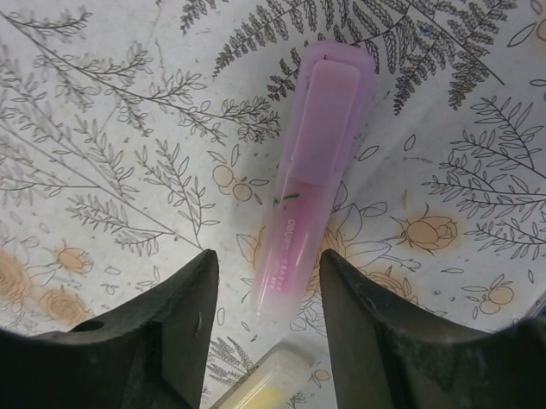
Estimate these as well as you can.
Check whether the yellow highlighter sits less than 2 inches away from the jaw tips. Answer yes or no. No
